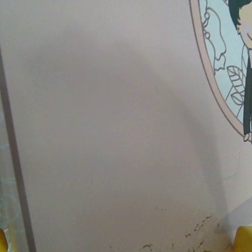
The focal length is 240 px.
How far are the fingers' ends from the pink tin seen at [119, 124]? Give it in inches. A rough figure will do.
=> It's 2 inches.
